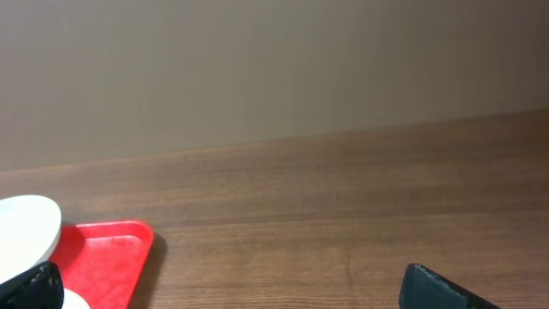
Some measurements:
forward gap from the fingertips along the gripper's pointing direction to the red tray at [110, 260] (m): 0.236
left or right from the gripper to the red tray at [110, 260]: left
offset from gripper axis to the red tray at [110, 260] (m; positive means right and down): (-0.138, 0.207)
